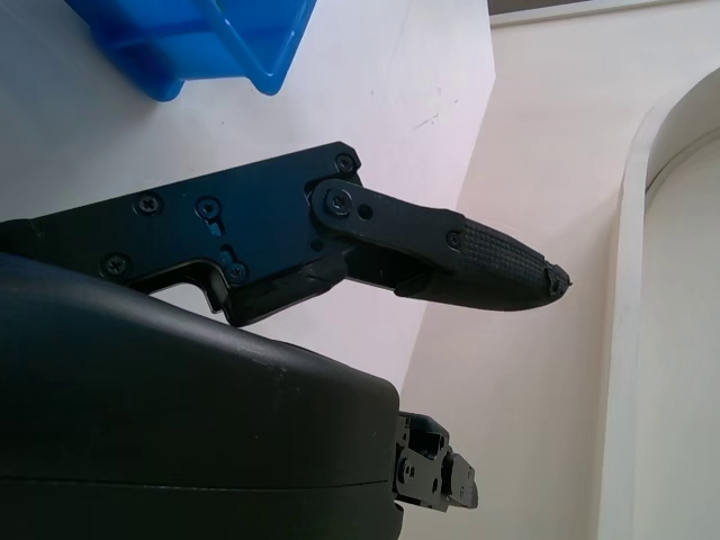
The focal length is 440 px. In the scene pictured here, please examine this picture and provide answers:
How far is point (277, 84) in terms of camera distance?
0.194m

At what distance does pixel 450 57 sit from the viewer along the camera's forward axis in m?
0.541

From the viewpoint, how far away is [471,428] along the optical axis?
0.604 m

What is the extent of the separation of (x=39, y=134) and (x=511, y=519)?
0.608m

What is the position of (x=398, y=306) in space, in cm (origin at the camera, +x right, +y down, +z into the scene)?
(3.2, 3.9, 48.8)

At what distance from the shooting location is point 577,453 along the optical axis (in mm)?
559

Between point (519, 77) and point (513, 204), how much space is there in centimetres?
28.2

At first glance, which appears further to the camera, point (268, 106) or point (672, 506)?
point (672, 506)

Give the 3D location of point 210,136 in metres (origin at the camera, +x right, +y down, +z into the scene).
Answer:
(-0.090, -0.076, 0.249)

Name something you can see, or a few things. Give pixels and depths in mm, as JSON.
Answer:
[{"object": "tray", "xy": [192, 38], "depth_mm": 175}]

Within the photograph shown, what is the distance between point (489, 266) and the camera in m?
0.095

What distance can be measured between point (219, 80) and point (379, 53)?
195mm

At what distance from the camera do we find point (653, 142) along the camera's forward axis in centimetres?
59.5

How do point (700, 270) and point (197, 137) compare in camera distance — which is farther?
point (700, 270)

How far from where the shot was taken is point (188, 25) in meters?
0.169

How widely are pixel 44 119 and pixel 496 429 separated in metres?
0.585

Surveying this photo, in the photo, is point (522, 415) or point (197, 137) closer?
point (197, 137)

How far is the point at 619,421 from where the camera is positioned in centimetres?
47.4
